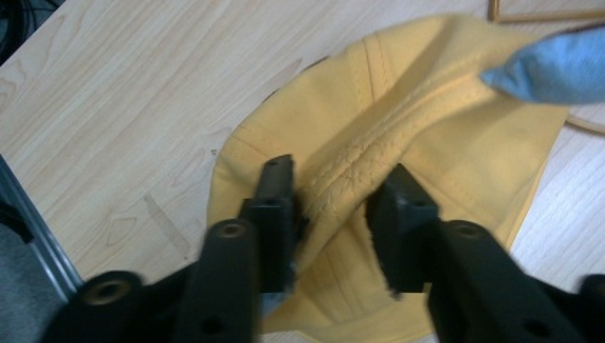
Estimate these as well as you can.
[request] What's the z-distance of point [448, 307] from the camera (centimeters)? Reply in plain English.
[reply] Along the camera's viewing axis, point [448, 307] is 7 centimeters out.
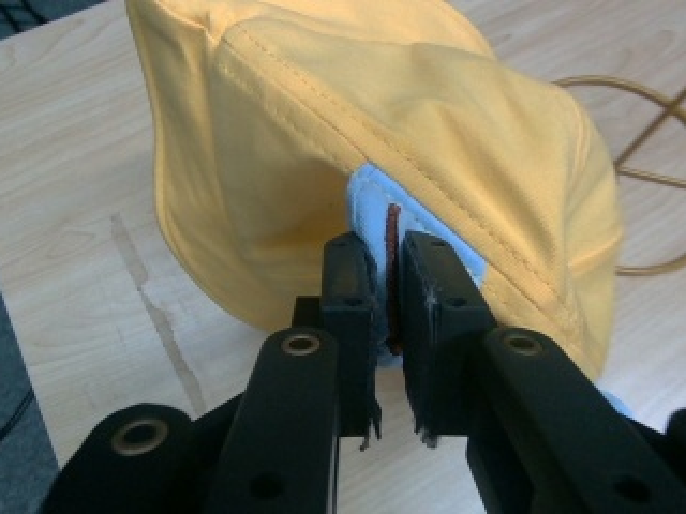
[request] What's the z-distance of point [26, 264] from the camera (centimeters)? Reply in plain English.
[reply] Along the camera's viewing axis, point [26, 264] is 30 centimeters out.
